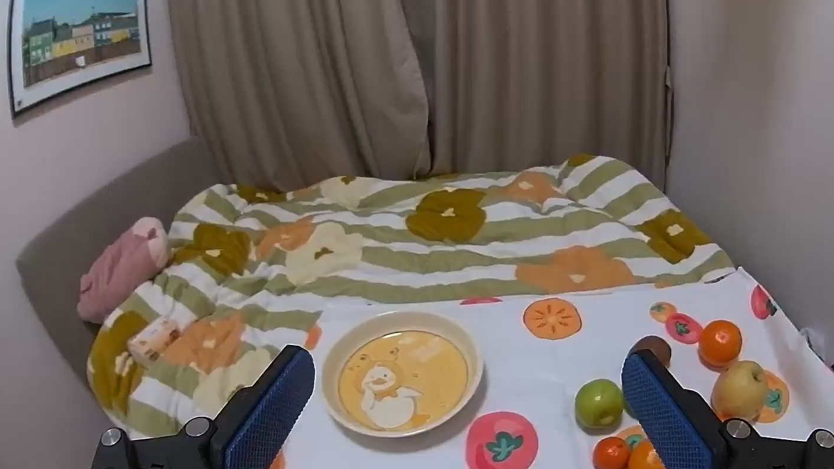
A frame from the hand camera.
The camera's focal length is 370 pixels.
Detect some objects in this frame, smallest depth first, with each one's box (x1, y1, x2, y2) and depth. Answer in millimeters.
1. green apple: [711, 360, 768, 420], 285 mm
2. green apple: [575, 379, 624, 428], 324 mm
3. orange fruit: [698, 320, 743, 367], 363 mm
4. brown kiwi: [631, 335, 672, 368], 385 mm
5. small red tomato: [750, 285, 778, 320], 424 mm
6. small red tomato: [665, 312, 702, 344], 447 mm
7. orange fruit: [523, 298, 582, 340], 497 mm
8. floral striped blanket: [88, 155, 732, 436], 959 mm

